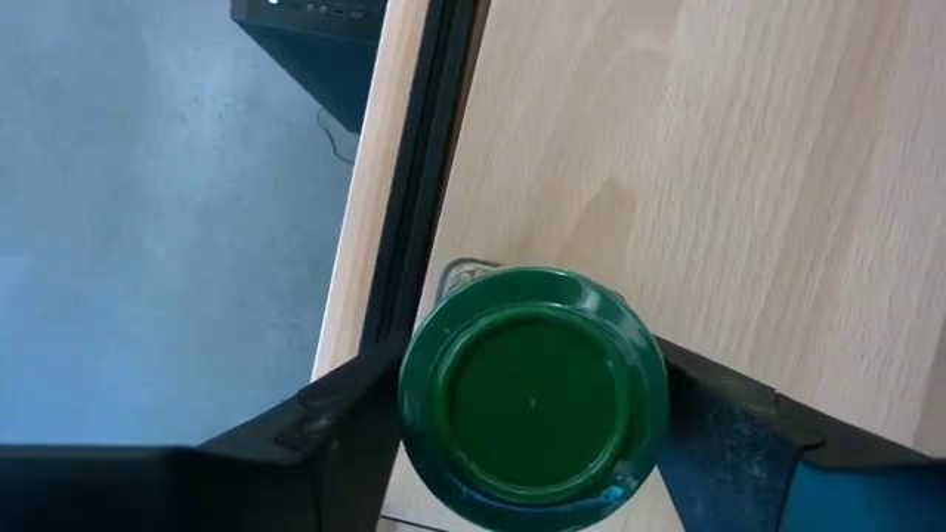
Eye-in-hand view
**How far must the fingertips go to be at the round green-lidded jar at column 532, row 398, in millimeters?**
36 millimeters

